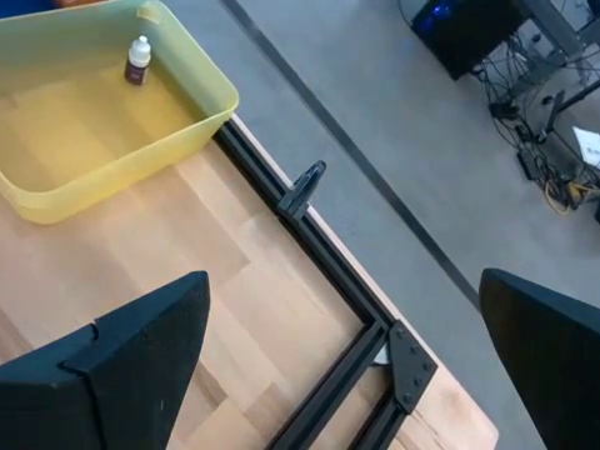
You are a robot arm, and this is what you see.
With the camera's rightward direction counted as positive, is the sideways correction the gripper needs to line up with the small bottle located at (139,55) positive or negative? negative
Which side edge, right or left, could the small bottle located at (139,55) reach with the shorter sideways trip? left
